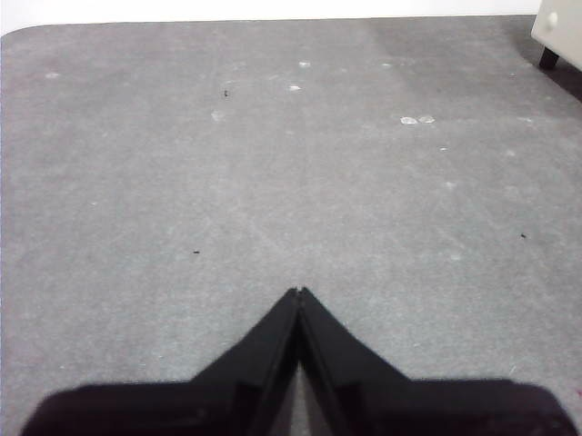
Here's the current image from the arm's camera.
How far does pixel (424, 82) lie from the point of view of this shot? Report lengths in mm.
474
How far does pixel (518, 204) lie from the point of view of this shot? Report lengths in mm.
307
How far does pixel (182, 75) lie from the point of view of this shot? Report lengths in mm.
489
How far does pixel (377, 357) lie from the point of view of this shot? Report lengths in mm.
88
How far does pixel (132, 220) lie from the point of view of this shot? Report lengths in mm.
296
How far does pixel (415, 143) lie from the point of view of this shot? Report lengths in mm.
373
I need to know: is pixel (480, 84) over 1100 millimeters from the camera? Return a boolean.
False
